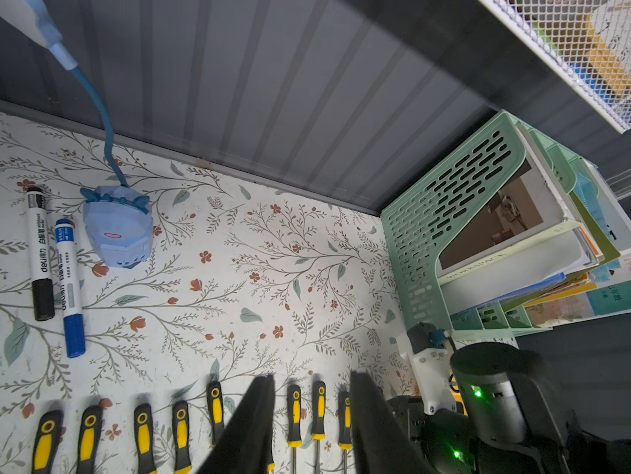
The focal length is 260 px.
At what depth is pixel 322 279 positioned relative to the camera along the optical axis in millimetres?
442

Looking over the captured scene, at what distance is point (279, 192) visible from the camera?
0.48 meters

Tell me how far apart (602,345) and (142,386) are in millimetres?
812

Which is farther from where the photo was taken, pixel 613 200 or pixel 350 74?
pixel 613 200

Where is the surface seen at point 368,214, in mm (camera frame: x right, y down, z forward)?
(114, -46, 580)

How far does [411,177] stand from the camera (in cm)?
53.0

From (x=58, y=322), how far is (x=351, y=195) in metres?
0.49

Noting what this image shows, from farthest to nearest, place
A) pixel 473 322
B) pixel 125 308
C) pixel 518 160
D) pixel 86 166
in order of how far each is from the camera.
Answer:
pixel 473 322 > pixel 518 160 > pixel 86 166 > pixel 125 308

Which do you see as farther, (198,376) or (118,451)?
(198,376)

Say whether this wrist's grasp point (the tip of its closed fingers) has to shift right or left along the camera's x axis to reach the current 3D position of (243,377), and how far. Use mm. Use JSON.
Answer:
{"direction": "left", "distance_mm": 86}

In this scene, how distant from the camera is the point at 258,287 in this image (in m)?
0.38

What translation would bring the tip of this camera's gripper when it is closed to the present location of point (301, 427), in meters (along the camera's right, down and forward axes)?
(-0.015, 0.173, 0.237)

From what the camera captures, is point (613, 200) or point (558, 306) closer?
point (613, 200)

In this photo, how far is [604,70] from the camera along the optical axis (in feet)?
0.77

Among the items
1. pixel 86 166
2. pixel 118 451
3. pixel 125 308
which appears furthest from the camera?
pixel 86 166

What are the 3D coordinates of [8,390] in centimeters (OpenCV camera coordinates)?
(-27.3, 12.8, 22.8)

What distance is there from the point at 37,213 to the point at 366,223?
0.49m

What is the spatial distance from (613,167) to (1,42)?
980mm

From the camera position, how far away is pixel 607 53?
22.7 centimetres

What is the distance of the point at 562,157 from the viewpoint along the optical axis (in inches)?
17.35

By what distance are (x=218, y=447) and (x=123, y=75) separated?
423 mm

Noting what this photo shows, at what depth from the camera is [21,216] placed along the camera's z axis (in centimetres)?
28.2

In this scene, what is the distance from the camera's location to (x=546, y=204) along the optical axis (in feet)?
1.08

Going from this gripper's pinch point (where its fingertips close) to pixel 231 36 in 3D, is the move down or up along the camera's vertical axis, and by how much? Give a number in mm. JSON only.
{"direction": "up", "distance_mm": 267}

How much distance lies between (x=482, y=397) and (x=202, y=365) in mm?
282

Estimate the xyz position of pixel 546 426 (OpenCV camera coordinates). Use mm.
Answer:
(170, 130, 199)

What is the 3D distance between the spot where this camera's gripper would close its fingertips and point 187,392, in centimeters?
26.4
